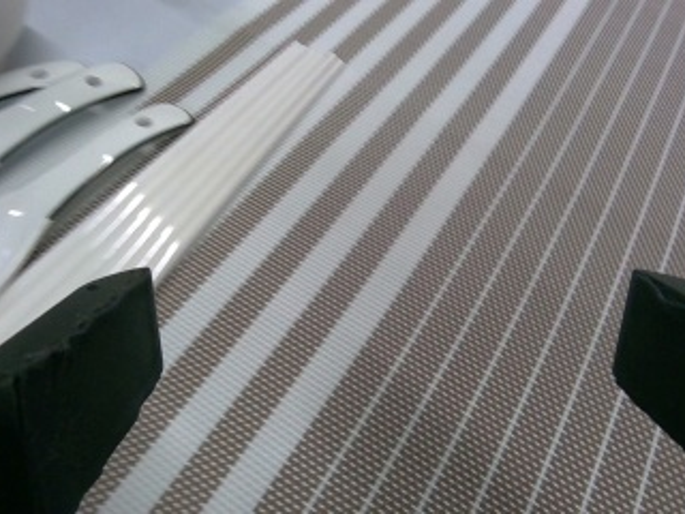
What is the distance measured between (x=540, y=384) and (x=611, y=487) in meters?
0.032

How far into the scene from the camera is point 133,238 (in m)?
0.161

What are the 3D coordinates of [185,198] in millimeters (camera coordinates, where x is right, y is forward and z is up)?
(-57, 170, 21)

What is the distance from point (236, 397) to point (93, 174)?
0.094 meters

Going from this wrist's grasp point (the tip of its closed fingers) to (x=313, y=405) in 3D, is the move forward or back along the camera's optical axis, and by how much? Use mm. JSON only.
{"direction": "forward", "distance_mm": 27}

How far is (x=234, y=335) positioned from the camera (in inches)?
5.86

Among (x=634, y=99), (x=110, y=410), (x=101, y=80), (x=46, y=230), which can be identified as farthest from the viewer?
(x=634, y=99)

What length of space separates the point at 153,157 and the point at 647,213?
194 mm

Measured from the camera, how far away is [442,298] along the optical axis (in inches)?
6.24

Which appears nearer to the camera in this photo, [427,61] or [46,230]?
[46,230]

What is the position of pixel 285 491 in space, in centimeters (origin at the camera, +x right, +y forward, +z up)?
(-1.5, 12.7, -6.4)

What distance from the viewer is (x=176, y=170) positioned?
17.6 cm

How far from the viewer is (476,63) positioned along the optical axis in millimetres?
222

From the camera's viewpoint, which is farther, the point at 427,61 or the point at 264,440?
the point at 427,61

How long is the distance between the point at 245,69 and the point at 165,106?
43 mm

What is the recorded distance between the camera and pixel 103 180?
172mm

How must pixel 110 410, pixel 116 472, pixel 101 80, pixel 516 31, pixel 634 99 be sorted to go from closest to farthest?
pixel 110 410 → pixel 116 472 → pixel 101 80 → pixel 634 99 → pixel 516 31

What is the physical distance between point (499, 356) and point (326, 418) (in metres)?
0.059

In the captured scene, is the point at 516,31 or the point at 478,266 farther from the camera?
the point at 516,31

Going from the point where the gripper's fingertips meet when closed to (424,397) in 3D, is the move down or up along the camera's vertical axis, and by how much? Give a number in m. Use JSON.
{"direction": "down", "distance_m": 0.036}

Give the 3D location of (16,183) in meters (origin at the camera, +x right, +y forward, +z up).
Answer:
(-0.124, 0.175, 0.028)

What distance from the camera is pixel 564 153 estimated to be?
195mm

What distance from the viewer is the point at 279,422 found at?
0.446ft

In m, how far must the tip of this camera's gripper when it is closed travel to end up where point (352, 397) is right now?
0.046

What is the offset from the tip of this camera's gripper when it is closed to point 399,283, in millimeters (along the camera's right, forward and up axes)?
(10, 48, -3)

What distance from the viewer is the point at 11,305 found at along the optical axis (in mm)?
147
